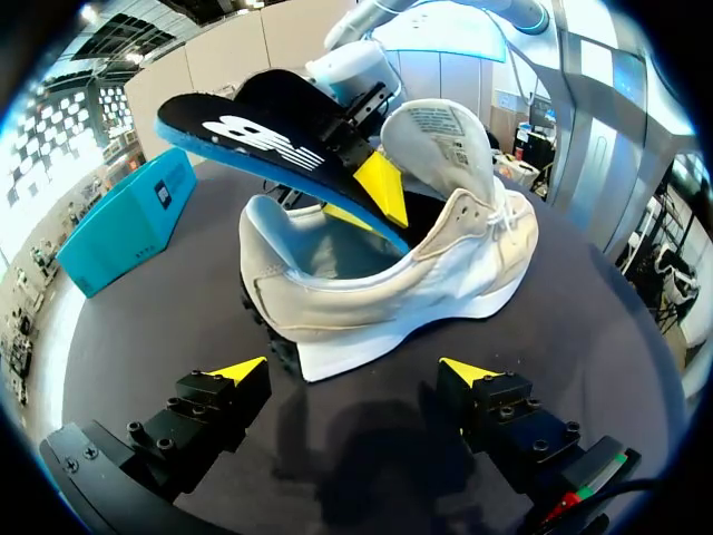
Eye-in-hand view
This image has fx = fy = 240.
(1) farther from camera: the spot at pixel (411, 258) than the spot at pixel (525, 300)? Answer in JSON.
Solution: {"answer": false}
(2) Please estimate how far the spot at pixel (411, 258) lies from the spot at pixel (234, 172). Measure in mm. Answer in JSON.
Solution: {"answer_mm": 596}
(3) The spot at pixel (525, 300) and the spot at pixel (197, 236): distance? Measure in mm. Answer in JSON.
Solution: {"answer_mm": 461}
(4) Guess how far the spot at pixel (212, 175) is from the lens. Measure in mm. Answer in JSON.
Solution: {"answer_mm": 552}
